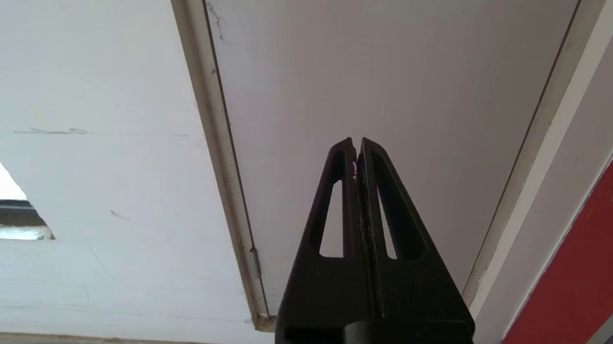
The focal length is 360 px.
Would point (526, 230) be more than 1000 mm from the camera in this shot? No
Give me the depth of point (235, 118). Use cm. About 62.2 cm
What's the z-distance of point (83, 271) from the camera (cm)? About 93.3 cm
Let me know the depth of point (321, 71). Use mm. About 553 mm
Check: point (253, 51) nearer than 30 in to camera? Yes
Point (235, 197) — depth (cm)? About 74.4 cm
